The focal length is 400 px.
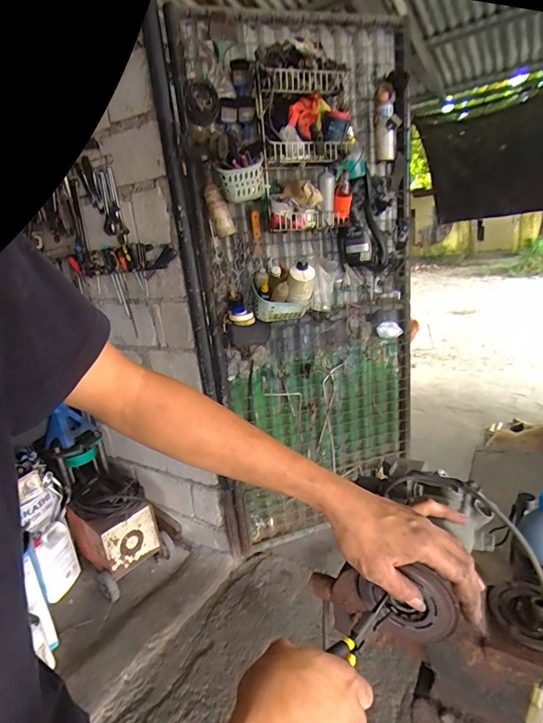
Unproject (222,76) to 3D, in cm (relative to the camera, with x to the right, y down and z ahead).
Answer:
(-15.6, -91.2, 128.1)

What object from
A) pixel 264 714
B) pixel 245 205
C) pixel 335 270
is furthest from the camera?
pixel 335 270

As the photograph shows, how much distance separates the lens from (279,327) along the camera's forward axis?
1619 millimetres

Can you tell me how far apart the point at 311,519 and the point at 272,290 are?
3.609 ft

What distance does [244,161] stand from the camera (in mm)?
1209

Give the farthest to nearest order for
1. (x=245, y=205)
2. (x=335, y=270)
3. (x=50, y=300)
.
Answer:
1. (x=335, y=270)
2. (x=245, y=205)
3. (x=50, y=300)

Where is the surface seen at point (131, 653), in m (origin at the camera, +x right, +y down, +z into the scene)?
(-0.496, 1.036, 1.422)

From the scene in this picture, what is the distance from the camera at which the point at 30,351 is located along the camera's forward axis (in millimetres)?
298

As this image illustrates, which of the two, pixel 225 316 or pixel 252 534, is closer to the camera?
pixel 225 316

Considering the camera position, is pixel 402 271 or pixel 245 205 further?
pixel 402 271

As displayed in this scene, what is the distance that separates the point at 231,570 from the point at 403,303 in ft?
4.543

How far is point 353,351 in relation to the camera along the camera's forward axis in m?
1.729

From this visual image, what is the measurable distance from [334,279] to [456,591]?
1358mm

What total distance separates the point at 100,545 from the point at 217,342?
3.218 ft

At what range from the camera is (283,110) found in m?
1.312

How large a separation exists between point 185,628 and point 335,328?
1.294 meters

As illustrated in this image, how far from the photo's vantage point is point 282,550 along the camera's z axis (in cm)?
181.4

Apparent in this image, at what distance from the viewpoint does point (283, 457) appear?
1.374ft

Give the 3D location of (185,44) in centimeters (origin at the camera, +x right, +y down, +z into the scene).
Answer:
(-26.7, -98.5, 124.3)

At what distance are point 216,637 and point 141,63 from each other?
6.481ft

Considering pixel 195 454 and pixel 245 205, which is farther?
pixel 245 205

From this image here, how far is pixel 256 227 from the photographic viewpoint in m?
1.457

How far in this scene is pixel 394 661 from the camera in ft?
4.317
